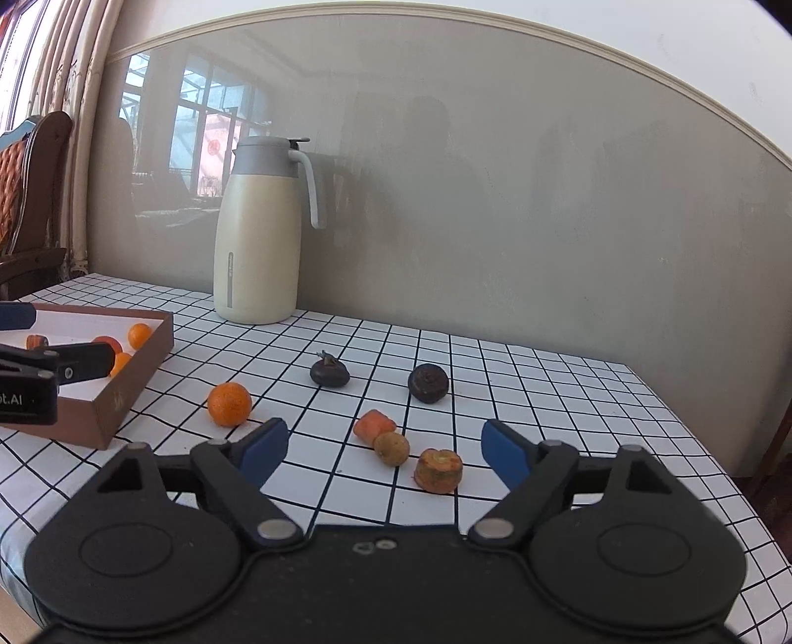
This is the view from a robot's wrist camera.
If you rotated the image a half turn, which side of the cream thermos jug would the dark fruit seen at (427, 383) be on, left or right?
left
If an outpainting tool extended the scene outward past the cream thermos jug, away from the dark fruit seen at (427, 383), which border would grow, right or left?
left
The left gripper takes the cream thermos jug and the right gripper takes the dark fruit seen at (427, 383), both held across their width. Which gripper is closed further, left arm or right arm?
right arm
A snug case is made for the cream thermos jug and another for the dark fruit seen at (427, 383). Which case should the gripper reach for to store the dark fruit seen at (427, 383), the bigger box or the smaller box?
the smaller box
